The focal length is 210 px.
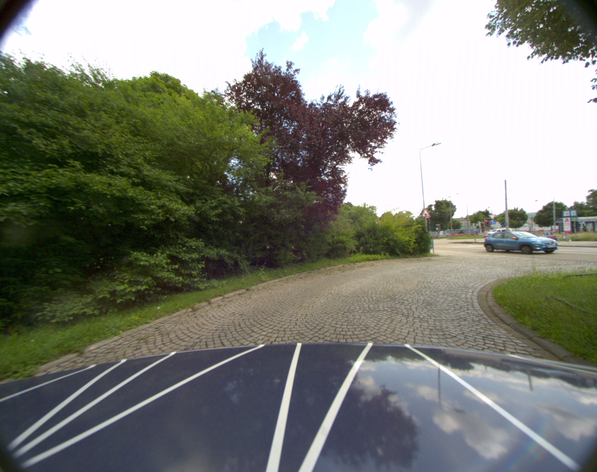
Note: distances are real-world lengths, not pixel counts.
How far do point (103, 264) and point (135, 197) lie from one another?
1826 millimetres

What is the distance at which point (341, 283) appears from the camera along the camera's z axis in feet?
27.9

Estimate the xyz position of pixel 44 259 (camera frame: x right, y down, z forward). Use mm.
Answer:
(-4519, 379, 3716)

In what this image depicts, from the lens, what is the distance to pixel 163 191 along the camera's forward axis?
4.91 metres

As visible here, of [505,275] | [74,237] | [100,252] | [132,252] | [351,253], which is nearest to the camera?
[74,237]

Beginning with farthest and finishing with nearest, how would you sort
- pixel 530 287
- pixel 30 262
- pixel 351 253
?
1. pixel 351 253
2. pixel 530 287
3. pixel 30 262

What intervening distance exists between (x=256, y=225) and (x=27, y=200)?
7.78 meters

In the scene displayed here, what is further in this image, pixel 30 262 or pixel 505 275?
pixel 505 275

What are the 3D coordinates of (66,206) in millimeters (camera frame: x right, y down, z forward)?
(-4090, -563, 3673)

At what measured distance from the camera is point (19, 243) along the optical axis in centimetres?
348

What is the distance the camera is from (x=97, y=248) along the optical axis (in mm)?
4412

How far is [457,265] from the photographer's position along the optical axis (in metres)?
12.2

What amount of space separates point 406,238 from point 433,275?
5.73 meters

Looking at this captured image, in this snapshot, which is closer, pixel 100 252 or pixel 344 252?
pixel 100 252

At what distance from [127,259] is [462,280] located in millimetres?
11174

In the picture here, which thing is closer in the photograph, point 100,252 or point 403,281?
point 100,252

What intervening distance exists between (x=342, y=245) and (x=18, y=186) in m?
12.5

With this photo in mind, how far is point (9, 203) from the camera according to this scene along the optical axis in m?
3.02

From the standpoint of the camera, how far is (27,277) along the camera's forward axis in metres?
3.53

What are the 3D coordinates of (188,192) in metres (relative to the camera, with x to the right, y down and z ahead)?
(-3.24, -1.33, 6.08)

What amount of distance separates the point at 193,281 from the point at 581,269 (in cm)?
1616

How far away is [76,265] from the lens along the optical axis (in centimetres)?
424

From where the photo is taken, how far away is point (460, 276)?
9387mm
